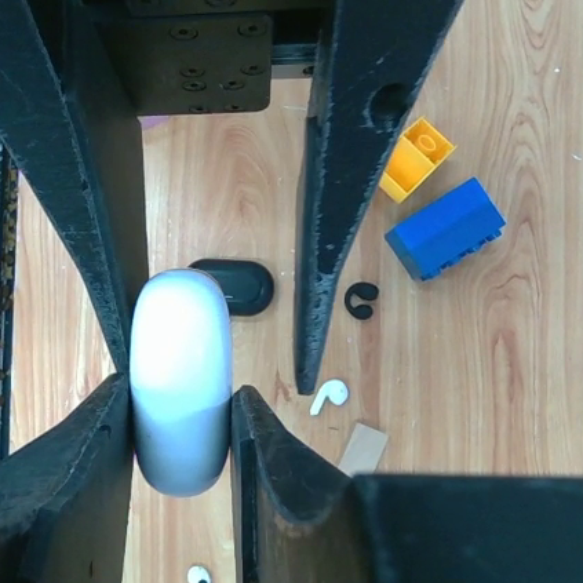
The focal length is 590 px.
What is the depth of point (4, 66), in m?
0.10
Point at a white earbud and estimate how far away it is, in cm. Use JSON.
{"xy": [197, 574], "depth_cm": 42.5}
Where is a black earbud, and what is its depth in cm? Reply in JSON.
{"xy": [364, 290], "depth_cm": 42.0}
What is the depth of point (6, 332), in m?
0.45
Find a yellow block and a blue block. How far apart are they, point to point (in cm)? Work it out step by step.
Yellow block: at (421, 152), depth ≈ 38.9 cm
Blue block: at (458, 222), depth ≈ 39.2 cm
Difference in the image plane ≈ 5.3 cm
Depth difference = 39.2 − 38.9 = 0.3 cm
Straight-line distance = √(difference in the image plane² + depth difference²) = √(5.3² + 0.3²) = 5.3 cm
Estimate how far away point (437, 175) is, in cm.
42.6
